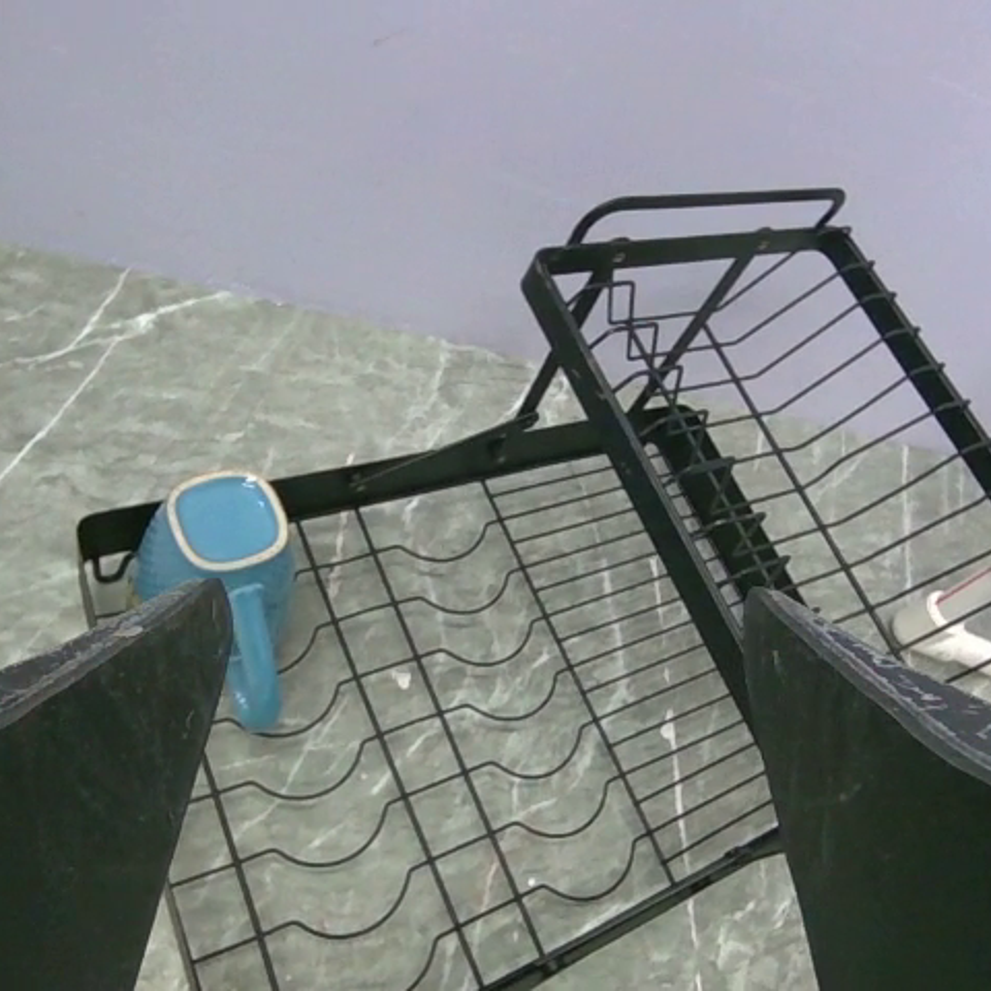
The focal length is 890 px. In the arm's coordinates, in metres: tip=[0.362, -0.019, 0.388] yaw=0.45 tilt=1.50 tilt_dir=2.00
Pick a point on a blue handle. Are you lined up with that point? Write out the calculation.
Blue handle: pixel (250, 680)
Where the gripper would land if lowered vertically: (247, 935)
Gap right in the picture ≈ -0.023 m
Gap up in the picture ≈ 0.098 m
Picture right, in the arm's axes = (cos(yaw), sin(yaw)) = (cos(0.45), sin(0.45)) = (0.900, 0.435)
Picture up, in the arm's axes = (-sin(yaw), cos(yaw)) = (-0.435, 0.900)
Move = gap right × picture right + gap up × picture up = -0.023 × (0.900, 0.435) + 0.098 × (-0.435, 0.900) = (-0.063, 0.078) m
Target = tip + move = (0.362, -0.019) + (-0.063, 0.078) = (0.299, 0.059) m
Length of the move = √((-0.063)² + 0.078²) = 0.100 m
Lined up (within 0.02 m)? 0.100 ≥ 0.02, so no
